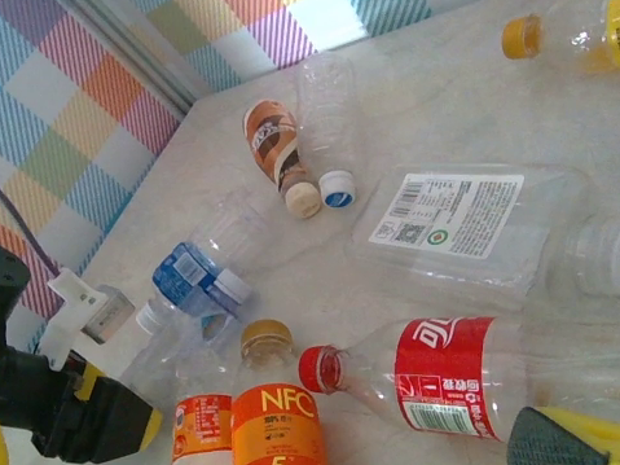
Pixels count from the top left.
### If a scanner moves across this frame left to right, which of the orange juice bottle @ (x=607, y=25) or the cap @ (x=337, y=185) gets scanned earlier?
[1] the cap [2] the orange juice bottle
[1]

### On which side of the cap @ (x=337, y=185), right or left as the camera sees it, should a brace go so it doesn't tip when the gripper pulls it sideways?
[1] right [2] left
[2]

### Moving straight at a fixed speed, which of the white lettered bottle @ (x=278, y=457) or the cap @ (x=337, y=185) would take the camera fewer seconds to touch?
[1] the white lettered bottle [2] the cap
[1]

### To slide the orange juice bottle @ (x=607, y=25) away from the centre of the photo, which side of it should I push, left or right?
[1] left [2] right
[1]

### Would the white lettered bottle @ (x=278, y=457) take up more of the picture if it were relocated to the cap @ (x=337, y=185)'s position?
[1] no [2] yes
[1]

